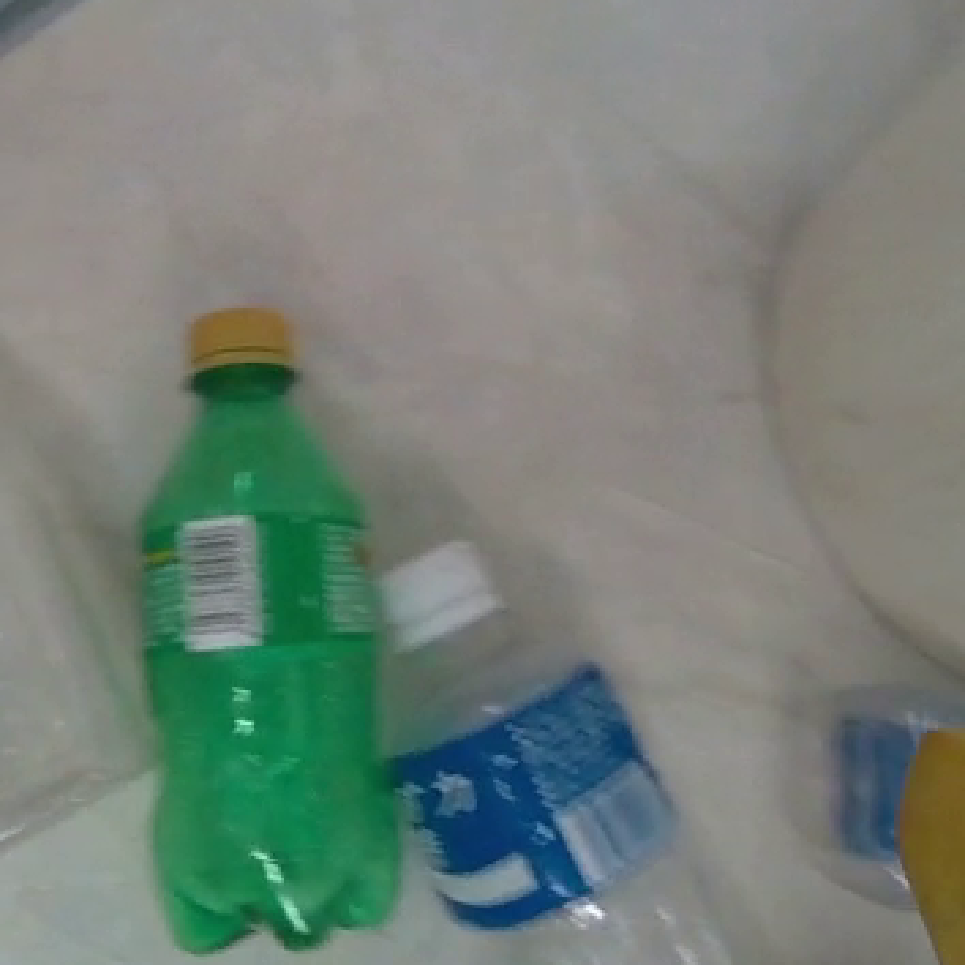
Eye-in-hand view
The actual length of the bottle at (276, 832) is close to 6.2 in.
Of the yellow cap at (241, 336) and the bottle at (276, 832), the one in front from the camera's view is the bottle.
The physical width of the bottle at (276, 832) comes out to 2.3 in.
